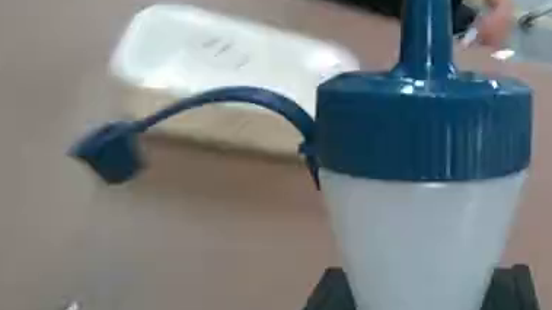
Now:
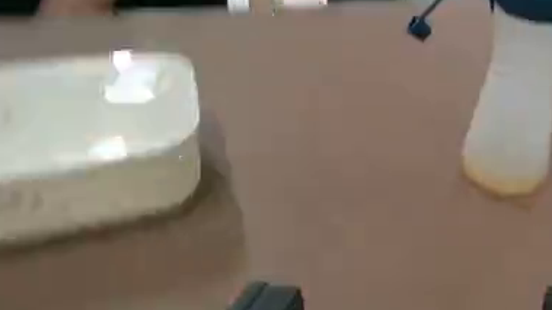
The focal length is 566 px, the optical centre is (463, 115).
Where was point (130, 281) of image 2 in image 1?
[280, 198]
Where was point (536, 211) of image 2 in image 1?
[550, 255]
